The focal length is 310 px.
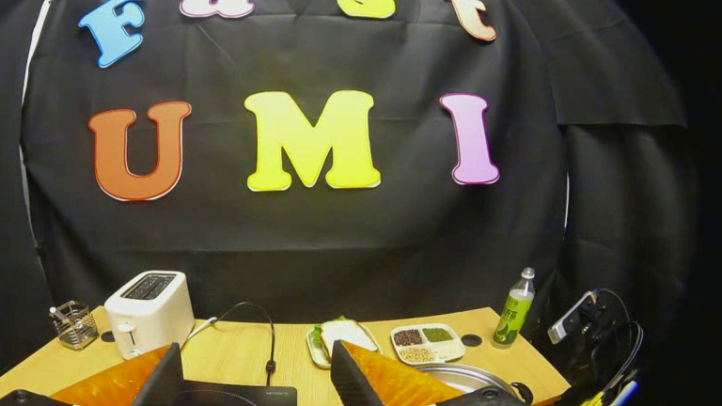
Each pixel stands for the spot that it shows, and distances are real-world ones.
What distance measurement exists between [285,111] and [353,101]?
0.18 meters

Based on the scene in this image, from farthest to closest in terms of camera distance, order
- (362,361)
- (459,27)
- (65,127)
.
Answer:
1. (459,27)
2. (65,127)
3. (362,361)

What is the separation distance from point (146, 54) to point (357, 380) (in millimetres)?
936

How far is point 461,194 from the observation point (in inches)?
32.65

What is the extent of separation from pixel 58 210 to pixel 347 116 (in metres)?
0.87

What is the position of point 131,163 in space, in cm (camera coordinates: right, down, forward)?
(-58.0, -12.8, 60.2)

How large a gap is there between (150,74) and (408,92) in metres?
0.71

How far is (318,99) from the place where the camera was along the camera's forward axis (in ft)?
2.43

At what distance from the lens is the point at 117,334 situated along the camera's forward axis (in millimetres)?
355

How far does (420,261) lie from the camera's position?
828mm

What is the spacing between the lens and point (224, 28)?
2.130 feet

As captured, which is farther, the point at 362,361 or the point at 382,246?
the point at 382,246

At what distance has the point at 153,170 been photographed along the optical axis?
62.4 centimetres

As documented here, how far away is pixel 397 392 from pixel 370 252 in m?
0.70

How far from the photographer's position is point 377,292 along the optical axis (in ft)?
2.66

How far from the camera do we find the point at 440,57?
80.4 centimetres

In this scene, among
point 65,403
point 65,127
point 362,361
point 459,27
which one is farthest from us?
point 459,27

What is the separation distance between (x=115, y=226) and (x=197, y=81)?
1.661ft

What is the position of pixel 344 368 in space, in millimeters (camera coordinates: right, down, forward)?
(-2, 88, 123)

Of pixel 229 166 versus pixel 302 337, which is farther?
pixel 229 166

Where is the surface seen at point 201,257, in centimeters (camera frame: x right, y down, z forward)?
(-40.2, 15.9, 67.7)

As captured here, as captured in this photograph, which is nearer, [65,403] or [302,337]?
[65,403]

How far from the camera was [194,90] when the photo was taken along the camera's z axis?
644 mm
